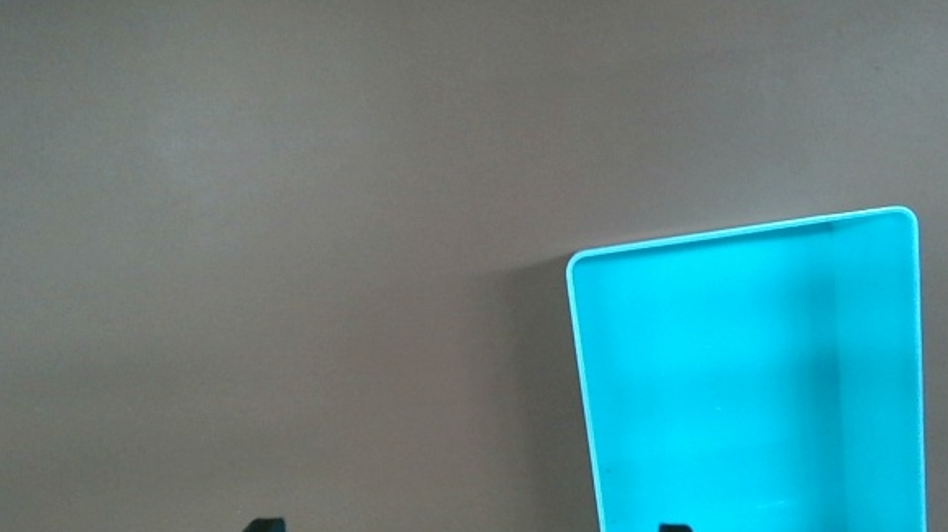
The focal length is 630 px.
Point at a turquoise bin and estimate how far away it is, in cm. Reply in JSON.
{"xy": [749, 358], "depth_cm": 54.4}
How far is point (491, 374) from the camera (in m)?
0.548
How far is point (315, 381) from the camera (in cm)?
54.9
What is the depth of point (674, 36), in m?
0.499
